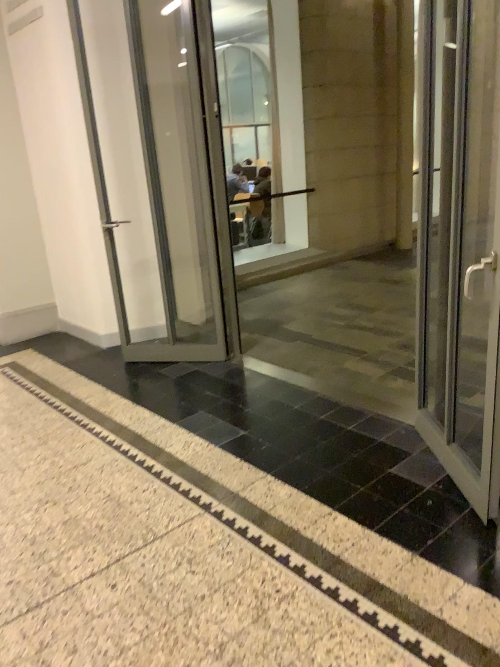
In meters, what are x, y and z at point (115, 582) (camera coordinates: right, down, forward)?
(-0.50, 0.92, 2.10)

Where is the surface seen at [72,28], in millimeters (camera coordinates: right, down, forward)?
(-1150, -1972, 3666)

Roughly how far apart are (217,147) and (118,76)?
39.1 inches

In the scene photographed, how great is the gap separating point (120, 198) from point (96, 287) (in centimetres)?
74

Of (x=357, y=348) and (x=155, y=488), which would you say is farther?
(x=357, y=348)

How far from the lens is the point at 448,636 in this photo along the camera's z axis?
1.75 m

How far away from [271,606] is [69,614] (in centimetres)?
70

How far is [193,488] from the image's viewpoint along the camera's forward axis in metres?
2.65

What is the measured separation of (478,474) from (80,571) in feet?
5.31

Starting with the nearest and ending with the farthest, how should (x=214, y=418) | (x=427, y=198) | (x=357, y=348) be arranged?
(x=427, y=198), (x=214, y=418), (x=357, y=348)

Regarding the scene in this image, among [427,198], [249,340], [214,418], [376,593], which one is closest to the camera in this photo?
[376,593]

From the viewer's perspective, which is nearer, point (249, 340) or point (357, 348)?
point (357, 348)

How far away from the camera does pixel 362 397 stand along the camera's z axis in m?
3.42

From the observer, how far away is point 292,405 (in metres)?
3.40

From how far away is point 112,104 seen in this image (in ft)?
14.0

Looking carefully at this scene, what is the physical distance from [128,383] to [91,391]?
25 cm

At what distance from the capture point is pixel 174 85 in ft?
15.4

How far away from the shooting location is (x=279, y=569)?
82.4 inches

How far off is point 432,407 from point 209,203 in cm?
217

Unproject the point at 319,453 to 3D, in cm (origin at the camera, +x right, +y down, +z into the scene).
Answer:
(35, 60, 285)

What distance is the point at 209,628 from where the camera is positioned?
73.1 inches

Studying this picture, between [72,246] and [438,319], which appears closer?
[438,319]

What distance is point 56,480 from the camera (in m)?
2.82
